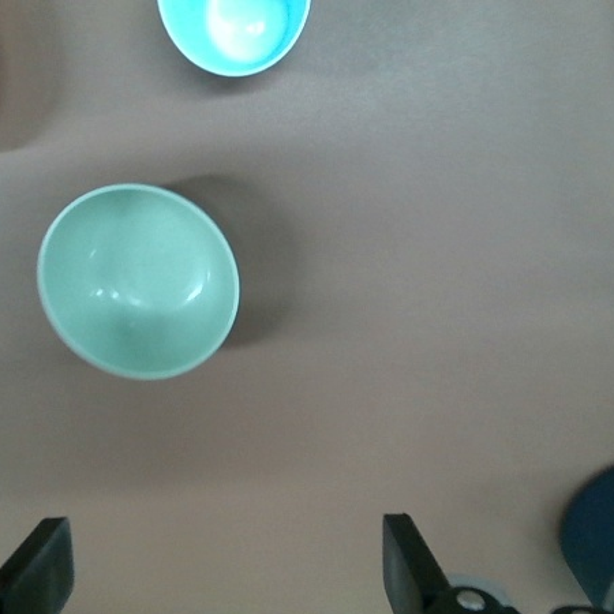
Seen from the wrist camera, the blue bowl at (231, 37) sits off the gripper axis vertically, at 8.9 inches up.
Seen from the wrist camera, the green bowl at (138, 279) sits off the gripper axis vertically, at 2.8 inches up.
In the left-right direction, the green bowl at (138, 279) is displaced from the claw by 3.2 inches left.
